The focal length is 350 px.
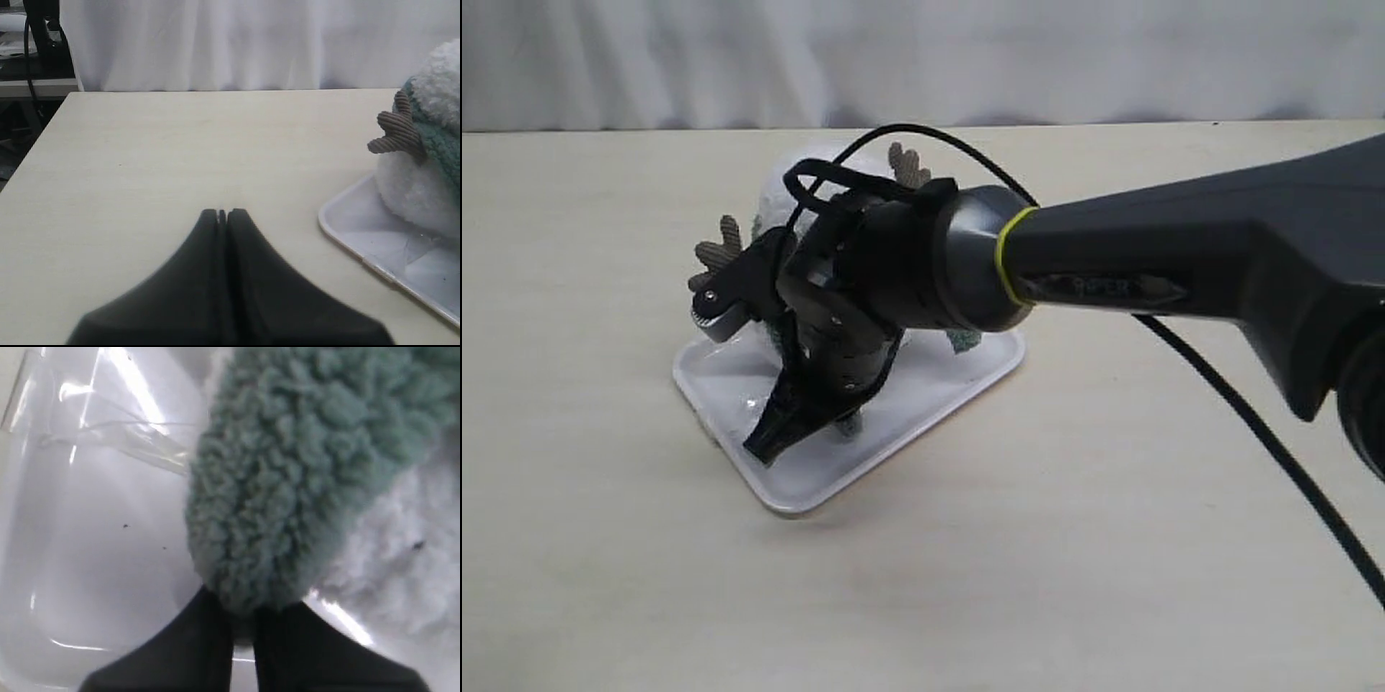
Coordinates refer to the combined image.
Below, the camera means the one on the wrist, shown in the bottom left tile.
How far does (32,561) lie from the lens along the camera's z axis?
0.460 ft

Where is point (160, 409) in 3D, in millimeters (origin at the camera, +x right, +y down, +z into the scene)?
(-29, -41, 151)

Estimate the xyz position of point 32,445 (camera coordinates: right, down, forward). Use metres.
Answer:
(-0.078, -0.024, 0.142)

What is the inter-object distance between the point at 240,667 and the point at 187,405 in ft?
0.384

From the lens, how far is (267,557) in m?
0.085

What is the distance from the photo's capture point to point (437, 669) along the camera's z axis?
0.565 ft

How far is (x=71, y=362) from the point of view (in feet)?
0.475

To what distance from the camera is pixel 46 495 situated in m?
0.142

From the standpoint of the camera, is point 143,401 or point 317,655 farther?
point 143,401

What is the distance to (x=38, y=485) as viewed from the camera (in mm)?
142

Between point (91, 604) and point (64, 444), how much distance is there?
6.6cm

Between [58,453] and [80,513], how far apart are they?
0.026 meters

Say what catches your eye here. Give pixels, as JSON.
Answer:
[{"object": "sage-green knit scarf", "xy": [288, 477]}]

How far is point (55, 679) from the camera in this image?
140mm

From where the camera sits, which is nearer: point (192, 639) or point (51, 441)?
point (192, 639)

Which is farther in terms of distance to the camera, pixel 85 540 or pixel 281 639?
pixel 85 540

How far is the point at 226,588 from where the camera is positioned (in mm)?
91

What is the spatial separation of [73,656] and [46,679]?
0.012 m
